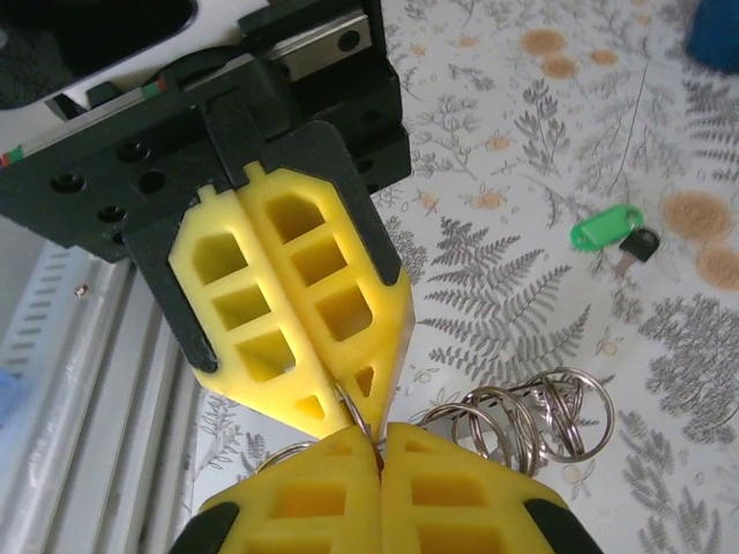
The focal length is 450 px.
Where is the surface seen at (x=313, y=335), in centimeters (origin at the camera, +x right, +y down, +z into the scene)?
(-1.3, 1.3, 9.8)

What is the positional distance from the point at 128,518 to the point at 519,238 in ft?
0.932

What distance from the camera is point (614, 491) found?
0.707 ft

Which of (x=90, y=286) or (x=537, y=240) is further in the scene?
(x=90, y=286)

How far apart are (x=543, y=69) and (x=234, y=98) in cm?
36.5

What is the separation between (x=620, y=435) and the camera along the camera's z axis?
0.228 metres

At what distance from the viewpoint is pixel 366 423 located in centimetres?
9.7

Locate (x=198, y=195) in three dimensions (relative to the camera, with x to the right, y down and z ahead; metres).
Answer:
(-0.039, -0.018, 0.099)

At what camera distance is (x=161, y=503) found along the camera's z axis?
24.8 cm

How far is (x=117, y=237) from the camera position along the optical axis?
12.4 centimetres

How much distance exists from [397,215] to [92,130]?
0.793 feet

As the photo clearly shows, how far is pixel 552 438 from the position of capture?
0.735ft

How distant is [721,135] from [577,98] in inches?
4.06

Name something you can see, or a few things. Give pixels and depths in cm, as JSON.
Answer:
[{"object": "keys", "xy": [606, 225], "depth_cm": 28.8}]

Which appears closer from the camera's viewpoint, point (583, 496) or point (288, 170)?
point (288, 170)

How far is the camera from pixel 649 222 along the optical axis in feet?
0.955

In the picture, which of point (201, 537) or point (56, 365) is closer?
point (201, 537)

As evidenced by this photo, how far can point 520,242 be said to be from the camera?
29.7 centimetres
